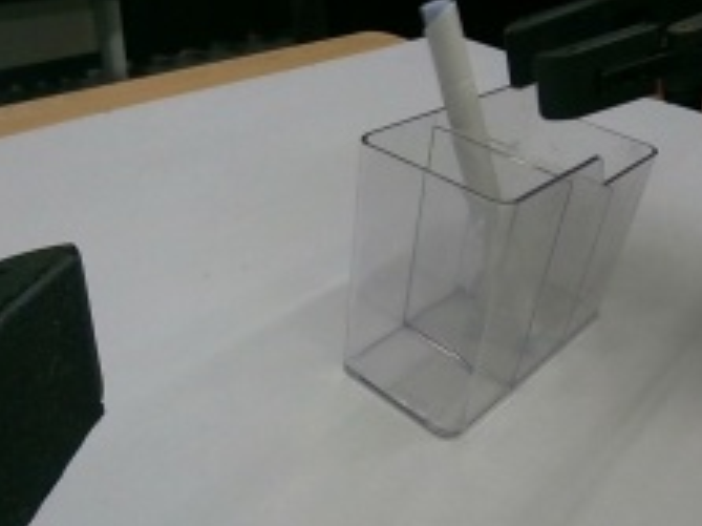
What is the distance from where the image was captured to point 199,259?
352mm

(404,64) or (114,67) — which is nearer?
(404,64)

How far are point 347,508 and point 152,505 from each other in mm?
65

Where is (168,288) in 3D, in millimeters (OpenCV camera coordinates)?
(-87, 12, 329)

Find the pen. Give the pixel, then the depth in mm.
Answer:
(461, 96), 266 mm

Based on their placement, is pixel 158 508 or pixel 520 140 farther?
pixel 520 140

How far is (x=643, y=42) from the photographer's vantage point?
228 millimetres

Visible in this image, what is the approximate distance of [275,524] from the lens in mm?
221

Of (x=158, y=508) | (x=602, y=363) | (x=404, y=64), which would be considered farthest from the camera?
(x=404, y=64)

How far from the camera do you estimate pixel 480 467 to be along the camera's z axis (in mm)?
246

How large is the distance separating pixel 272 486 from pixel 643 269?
0.815ft

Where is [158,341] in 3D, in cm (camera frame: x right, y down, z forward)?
(-8.2, 3.4, 29.6)

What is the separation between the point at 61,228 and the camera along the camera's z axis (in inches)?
14.44

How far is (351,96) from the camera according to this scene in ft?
1.898

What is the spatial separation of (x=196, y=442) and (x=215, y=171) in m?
0.228

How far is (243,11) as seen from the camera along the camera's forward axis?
276.5 cm

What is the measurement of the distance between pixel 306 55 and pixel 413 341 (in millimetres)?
537

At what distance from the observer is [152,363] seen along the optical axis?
28.4 cm

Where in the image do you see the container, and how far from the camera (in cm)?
(451, 300), 23.3 cm
